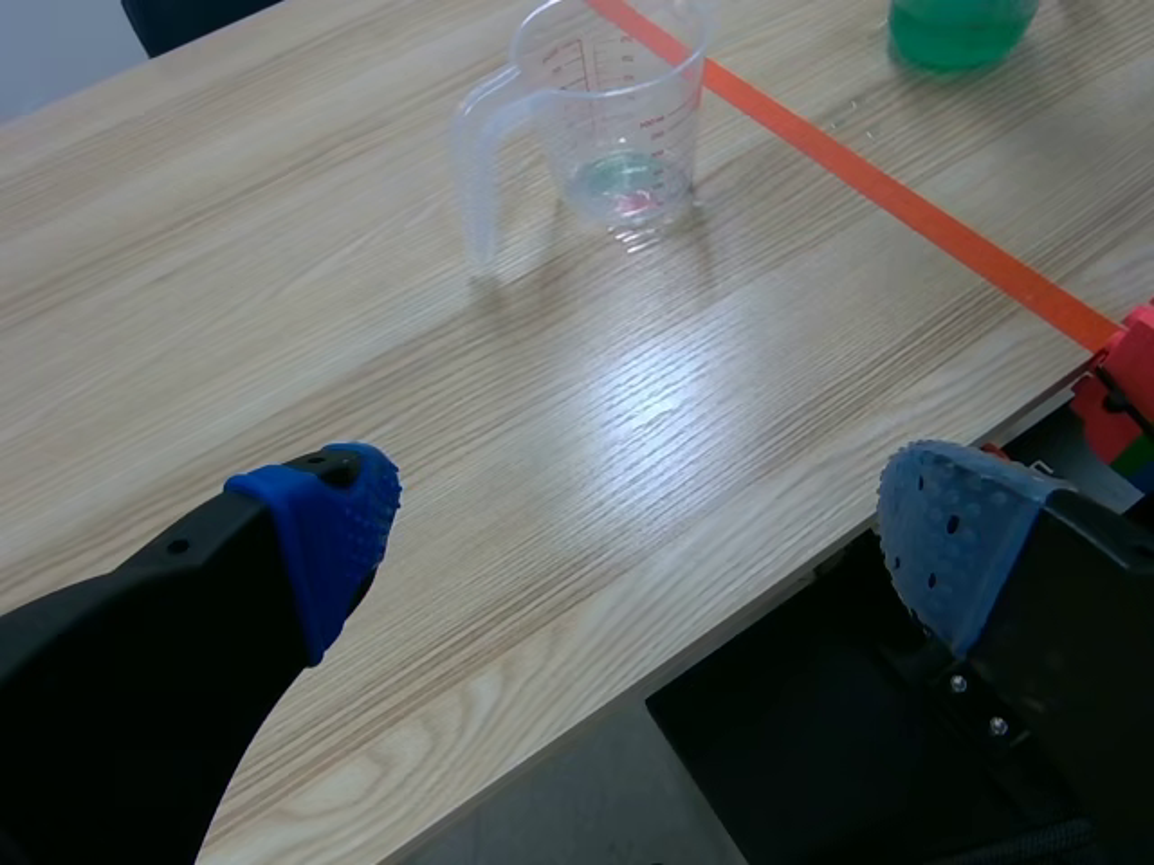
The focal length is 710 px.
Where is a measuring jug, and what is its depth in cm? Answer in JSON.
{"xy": [610, 109], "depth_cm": 30.5}
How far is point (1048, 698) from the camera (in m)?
0.09
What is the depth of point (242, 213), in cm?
42.7
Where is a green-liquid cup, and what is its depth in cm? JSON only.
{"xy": [940, 35], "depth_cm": 38.6}
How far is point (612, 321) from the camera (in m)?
0.34
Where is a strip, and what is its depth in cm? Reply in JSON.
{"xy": [1071, 316], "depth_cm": 30.9}
